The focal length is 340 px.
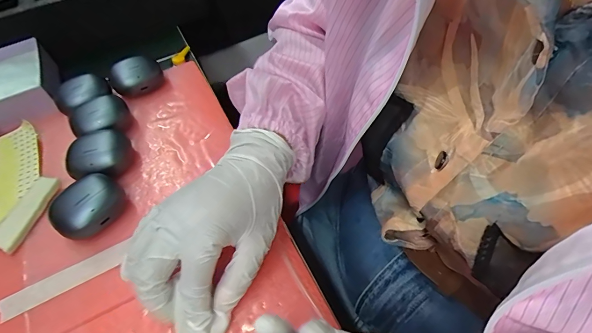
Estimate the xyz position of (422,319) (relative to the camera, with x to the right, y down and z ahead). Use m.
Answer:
(0.106, 0.128, 0.281)

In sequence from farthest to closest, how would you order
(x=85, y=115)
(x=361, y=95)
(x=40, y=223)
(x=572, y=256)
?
1. (x=85, y=115)
2. (x=40, y=223)
3. (x=361, y=95)
4. (x=572, y=256)

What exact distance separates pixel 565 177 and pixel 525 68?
0.052 meters

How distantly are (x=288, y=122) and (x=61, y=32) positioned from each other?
0.361m

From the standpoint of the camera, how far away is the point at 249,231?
23.1cm

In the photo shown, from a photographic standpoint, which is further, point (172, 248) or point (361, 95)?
point (361, 95)

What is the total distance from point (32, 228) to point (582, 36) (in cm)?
38.8

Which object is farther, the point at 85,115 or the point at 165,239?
the point at 85,115

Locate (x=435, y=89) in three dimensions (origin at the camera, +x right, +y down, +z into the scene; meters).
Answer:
(0.080, -0.045, 0.194)

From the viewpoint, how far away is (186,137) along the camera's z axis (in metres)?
0.349

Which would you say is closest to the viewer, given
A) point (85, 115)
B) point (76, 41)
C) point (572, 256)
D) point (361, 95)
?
point (572, 256)

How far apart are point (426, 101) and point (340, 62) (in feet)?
0.331

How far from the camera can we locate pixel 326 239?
15.78 inches

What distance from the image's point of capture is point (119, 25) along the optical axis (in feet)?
1.595

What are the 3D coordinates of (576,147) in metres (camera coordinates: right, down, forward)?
(0.113, -0.008, 0.136)

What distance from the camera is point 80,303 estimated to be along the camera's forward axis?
10.07 inches

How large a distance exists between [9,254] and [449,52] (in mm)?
363

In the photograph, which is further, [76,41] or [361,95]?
[76,41]

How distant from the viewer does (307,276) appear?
0.842 feet

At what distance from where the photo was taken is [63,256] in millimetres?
276

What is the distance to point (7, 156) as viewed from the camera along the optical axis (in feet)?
1.125

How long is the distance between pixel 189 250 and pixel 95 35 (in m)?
0.413

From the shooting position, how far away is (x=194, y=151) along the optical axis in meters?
0.339
